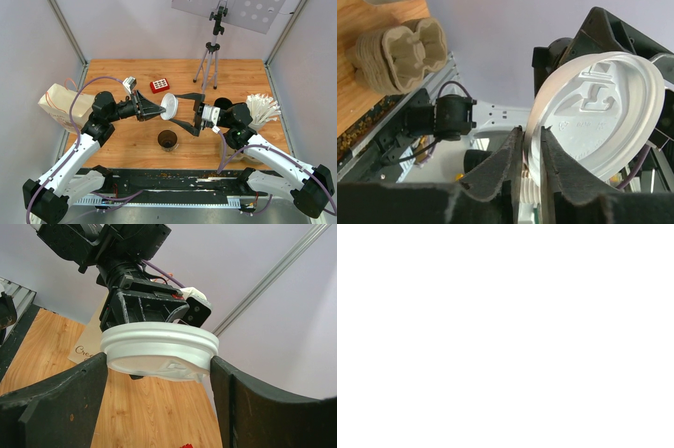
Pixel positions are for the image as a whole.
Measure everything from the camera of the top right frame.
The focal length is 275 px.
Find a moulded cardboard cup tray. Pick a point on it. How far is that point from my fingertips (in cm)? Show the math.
Where the fingertips would meet: pixel (531, 130), depth ≈ 14.9 cm
Moulded cardboard cup tray: pixel (400, 58), depth ≈ 49.0 cm
Forward = object depth - fingertip depth = 49.0 - 14.9 = 34.1 cm
Right of the fingertips ≈ -23.9 cm
Down from the fingertips ≈ -9.0 cm
Straight-line distance = √(forward² + right² + down²) = √(34.1² + (-23.9)² + (-9.0)²) = 42.6 cm
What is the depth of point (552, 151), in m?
0.10
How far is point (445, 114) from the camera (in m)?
0.53
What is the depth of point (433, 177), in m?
0.67
